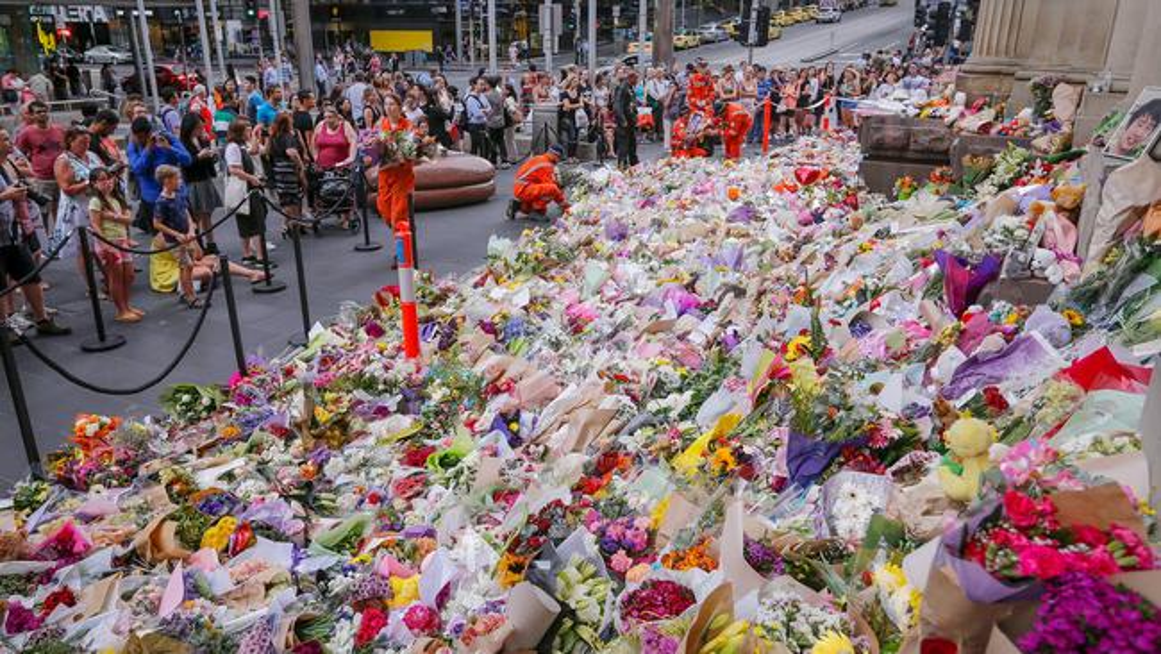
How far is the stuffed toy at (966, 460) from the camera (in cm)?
268.4
